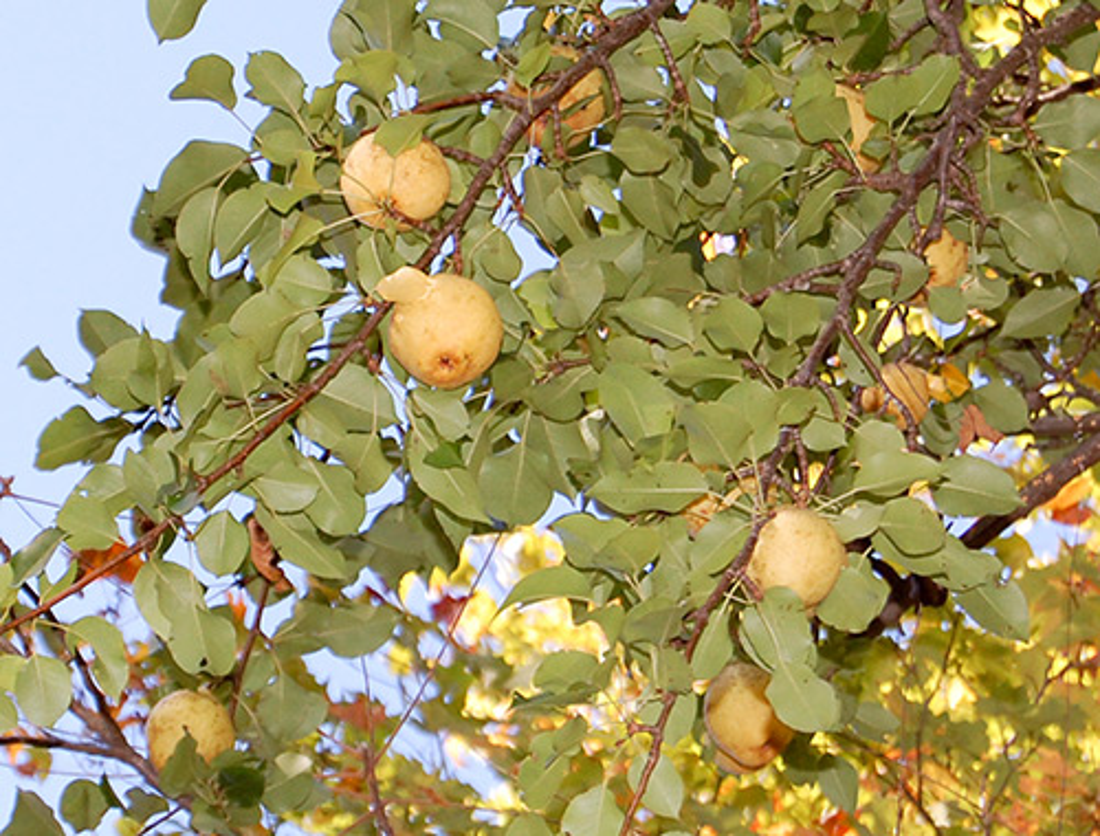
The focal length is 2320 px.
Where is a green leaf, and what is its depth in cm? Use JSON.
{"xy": [335, 630], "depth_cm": 140.8}
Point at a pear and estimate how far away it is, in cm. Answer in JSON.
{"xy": [441, 326], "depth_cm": 113.3}
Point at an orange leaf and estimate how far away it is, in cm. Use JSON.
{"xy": [265, 555], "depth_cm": 134.7}
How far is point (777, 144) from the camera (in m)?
1.262
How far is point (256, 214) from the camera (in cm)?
119.7
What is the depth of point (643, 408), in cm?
114.2
